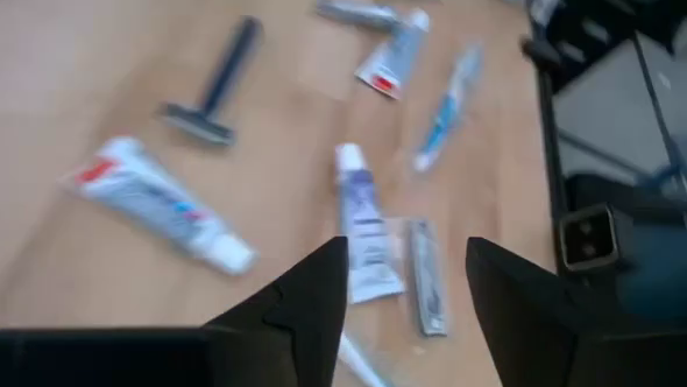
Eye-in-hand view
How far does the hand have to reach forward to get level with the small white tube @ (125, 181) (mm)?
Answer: About 91 mm.
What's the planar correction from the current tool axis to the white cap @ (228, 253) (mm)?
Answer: Left 86 mm; down 41 mm.
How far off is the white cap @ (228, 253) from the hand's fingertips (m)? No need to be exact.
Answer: About 0.12 m.
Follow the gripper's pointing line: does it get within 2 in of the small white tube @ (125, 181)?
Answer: No.
